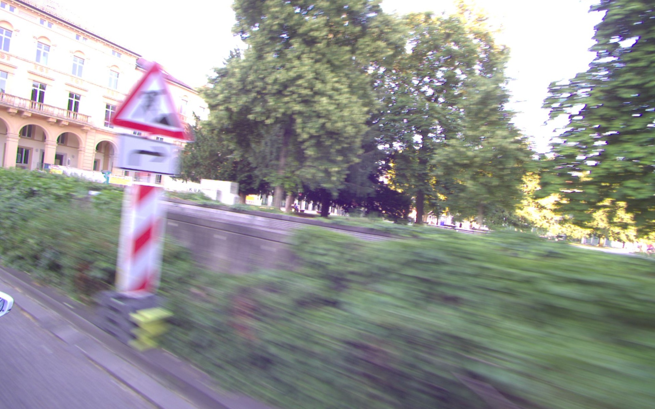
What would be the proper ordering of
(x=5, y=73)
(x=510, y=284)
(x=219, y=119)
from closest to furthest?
(x=510, y=284), (x=219, y=119), (x=5, y=73)

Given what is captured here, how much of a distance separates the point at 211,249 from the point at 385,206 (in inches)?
1178

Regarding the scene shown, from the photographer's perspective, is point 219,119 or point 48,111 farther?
point 48,111

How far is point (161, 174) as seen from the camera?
3326 millimetres

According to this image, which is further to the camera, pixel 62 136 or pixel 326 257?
pixel 62 136

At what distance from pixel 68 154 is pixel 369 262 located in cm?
5142

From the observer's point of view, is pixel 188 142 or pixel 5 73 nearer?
pixel 188 142

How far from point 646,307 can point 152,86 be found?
13.5 ft

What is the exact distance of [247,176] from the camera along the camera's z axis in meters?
25.8

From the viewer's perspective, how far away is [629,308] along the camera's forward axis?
2.08m

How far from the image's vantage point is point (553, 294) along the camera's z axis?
2.27m

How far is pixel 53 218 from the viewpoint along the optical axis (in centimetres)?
460

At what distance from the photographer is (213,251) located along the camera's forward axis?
4105 mm

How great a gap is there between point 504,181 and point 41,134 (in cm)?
4911

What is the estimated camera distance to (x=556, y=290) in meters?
2.21

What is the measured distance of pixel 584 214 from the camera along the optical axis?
13048 mm

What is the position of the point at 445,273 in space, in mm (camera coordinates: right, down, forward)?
(900, 445, 2611)

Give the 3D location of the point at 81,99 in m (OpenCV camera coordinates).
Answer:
(-28.97, -12.83, 39.32)

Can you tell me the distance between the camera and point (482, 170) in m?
15.5

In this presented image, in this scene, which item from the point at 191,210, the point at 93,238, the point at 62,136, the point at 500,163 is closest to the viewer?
the point at 93,238

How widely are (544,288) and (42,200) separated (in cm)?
809

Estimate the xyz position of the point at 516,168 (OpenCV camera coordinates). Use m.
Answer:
(8.39, -1.97, 15.07)

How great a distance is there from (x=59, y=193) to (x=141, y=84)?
14.9ft
